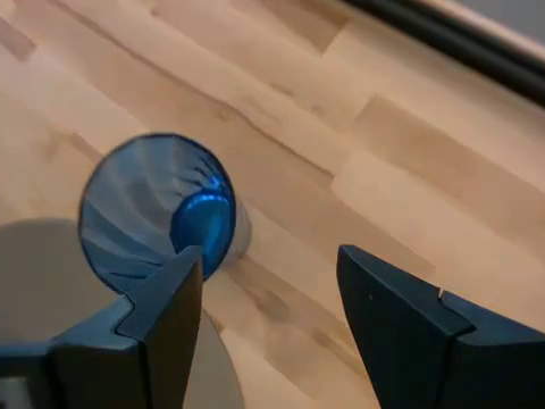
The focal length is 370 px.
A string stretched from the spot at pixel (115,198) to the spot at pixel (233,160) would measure 5.0 inches.
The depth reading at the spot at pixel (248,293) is 11.6 inches.
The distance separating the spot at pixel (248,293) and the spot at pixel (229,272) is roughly 0.9 inches.
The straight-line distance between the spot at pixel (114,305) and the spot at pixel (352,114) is 10.5 inches.
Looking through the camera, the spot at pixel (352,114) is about 11.9 inches away.
